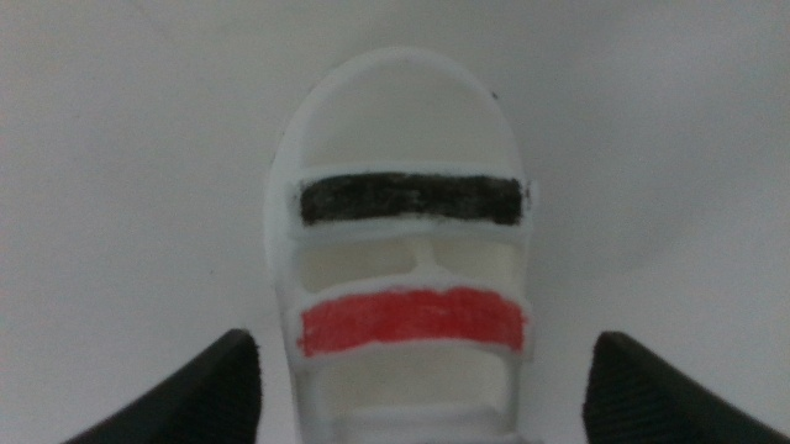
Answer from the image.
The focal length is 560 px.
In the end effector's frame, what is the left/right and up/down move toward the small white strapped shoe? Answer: Left: 0.2 in, up: 1.2 in
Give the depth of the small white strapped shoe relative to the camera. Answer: 4.1 in
